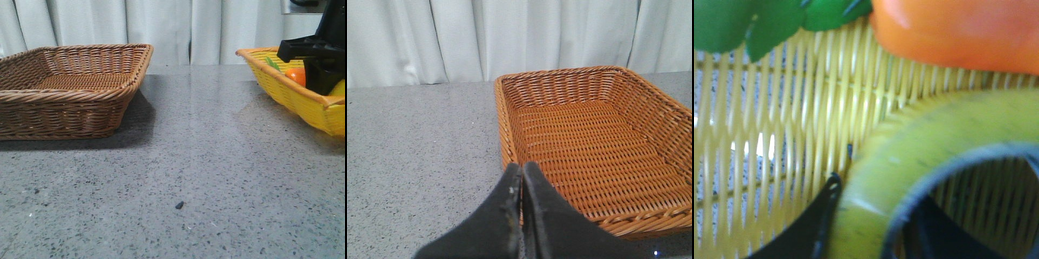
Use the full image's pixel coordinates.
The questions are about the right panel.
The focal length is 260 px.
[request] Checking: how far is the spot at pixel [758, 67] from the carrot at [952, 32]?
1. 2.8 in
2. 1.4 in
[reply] 1
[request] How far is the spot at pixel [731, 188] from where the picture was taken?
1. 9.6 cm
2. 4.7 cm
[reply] 1
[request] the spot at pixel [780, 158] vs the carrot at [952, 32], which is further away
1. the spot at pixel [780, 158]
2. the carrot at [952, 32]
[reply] 1
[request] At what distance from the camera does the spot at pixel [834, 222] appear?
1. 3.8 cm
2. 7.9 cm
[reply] 2
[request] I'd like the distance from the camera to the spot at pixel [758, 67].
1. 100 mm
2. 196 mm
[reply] 1
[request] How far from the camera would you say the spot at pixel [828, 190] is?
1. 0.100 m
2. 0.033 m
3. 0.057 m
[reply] 1
